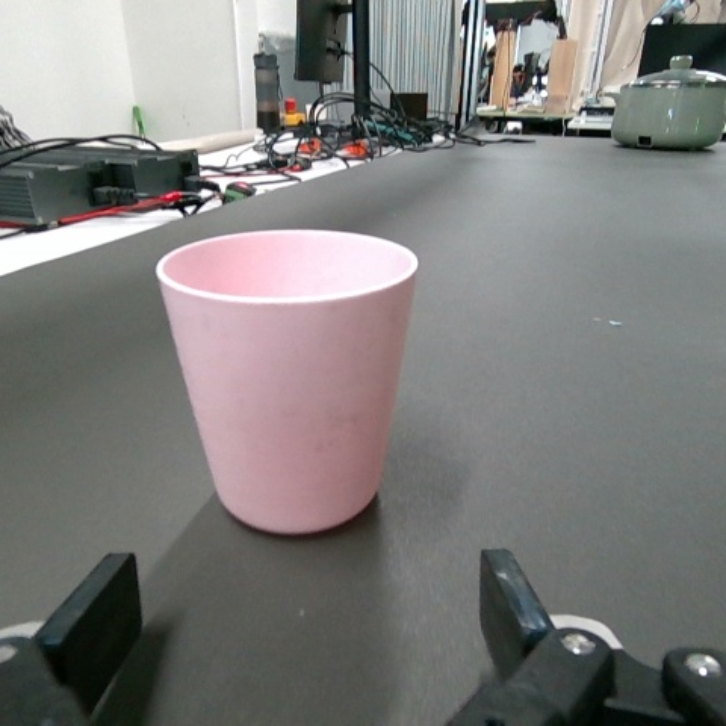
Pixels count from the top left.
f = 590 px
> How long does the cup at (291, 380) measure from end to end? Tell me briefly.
That's around 10.0 cm.
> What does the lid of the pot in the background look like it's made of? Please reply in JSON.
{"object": "pot lid", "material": "clear glass, apparently"}
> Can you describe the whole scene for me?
A pink cup stands on a dark grey tabletop, with two black gripper fingers at the bottom of the view. Behind it on the left are tangled cables, dark electronic boxes and a monitor on a post. A green pot with a lid sits further back on the right.
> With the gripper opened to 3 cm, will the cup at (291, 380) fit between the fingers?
No.
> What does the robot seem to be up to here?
The gripper seems to be approaching a cup on the table, perhaps to pick it up.
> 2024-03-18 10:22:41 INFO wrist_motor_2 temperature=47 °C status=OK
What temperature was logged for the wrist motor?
The log gives a wrist motor temperature of 47 °C.
